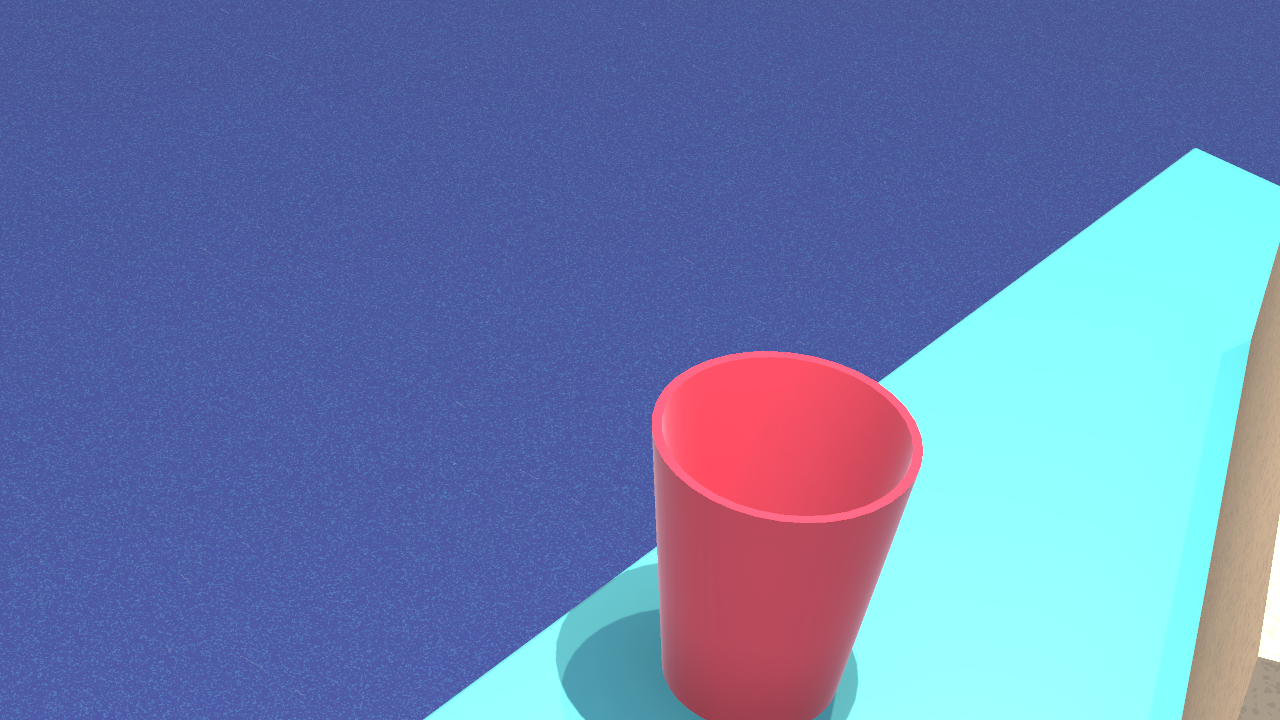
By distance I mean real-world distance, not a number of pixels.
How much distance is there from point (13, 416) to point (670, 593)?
1.669m

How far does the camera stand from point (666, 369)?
2472mm

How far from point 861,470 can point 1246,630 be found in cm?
17.5

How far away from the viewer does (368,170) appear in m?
2.707

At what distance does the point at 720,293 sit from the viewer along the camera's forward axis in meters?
2.583

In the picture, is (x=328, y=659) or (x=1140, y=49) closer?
(x=328, y=659)

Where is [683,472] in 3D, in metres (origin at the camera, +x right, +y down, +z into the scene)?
(0.013, 0.032, 0.726)

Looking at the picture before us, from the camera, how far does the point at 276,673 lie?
2091 mm

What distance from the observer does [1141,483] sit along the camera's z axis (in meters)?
0.896

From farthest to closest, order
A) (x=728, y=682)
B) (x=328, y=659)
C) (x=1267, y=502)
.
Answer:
(x=328, y=659)
(x=728, y=682)
(x=1267, y=502)

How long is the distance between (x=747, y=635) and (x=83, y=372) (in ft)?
5.680

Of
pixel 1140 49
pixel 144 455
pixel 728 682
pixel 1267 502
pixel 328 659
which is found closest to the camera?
pixel 1267 502

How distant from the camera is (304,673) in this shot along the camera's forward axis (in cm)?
209.3

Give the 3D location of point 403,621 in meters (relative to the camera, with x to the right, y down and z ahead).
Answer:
(-0.202, 0.223, 2.154)

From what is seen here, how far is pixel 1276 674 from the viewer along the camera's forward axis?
57.6 cm

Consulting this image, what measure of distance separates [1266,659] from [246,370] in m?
1.909

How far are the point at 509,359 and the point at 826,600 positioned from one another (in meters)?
1.732

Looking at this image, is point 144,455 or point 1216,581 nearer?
point 1216,581

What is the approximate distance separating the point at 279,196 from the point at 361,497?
1.619ft

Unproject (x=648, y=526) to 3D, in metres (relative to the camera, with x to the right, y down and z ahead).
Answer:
(0.008, 0.150, 2.282)

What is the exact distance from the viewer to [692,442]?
2.547 ft

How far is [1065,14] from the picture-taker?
123.13 inches
